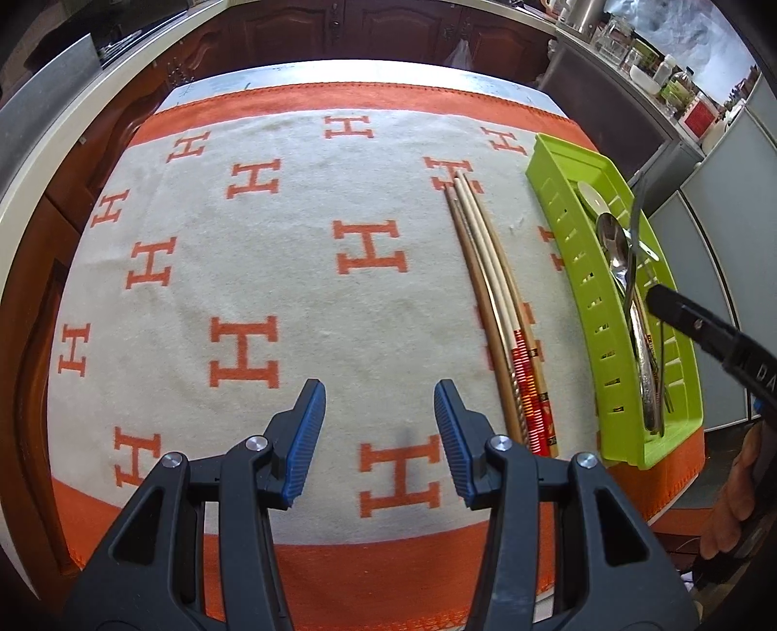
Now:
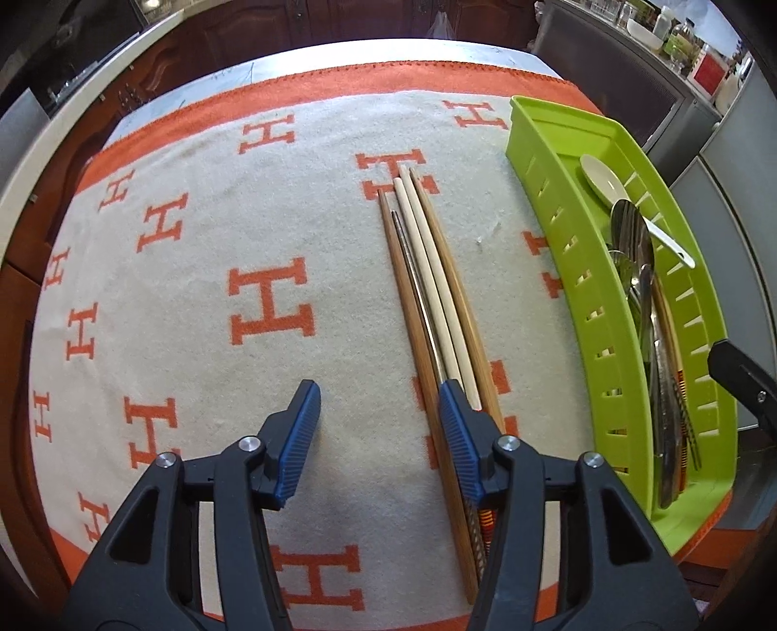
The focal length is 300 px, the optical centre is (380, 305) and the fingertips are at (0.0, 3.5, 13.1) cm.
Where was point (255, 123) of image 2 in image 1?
[334, 116]
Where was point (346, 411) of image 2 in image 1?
[432, 324]
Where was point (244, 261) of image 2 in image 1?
[346, 216]
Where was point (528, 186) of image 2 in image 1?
[541, 196]
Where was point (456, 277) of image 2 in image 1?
[500, 248]
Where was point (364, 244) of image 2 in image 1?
[437, 218]
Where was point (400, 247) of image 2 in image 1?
[462, 223]
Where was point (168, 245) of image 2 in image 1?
[265, 196]
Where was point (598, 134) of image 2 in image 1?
[592, 166]
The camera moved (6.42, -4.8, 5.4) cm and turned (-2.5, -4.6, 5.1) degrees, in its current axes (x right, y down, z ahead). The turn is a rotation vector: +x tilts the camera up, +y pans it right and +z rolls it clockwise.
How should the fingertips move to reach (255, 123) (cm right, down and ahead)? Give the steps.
In image 1: (334, 116)
Lens distortion: too large to triangulate
Estimated depth ≈ 20.8 cm
Right of the camera ≈ -10.9 cm
Down from the camera ≈ -15.8 cm
Offset = (right, down, depth) - fingertips = (-10.9, -15.8, 20.8) - (0.0, 3.5, 13.1) = (-10.9, -19.3, 7.7) cm
Is that point where the fingertips would close? no
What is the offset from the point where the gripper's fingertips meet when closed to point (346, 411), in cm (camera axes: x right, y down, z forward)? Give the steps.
In image 1: (432, 324)
Lens distortion: small
Corrected for the turn = (432, 324) rotated by (2.5, 4.6, -5.1) degrees = (458, 305)
Parallax in x = 458 - 346 = 112 px
Pixels from centre = 458 - 380 = 78 px
Depth = (focal length * move right - pixels from centre * move ahead) / parallax = (300 * 6.42 - 78 * 5.4) / 112 = (1926 - 421.2) / 112 = 1504.8 / 112 = 13.4 cm
Right of the camera ≈ -1.6 cm
Down from the camera ≈ 5.0 cm
Offset = (right, down, depth) - fingertips = (-1.6, 5.0, 13.4) - (0.0, 3.5, 13.1) = (-1.6, 1.5, 0.3) cm
Is that point where the fingertips would close? maybe
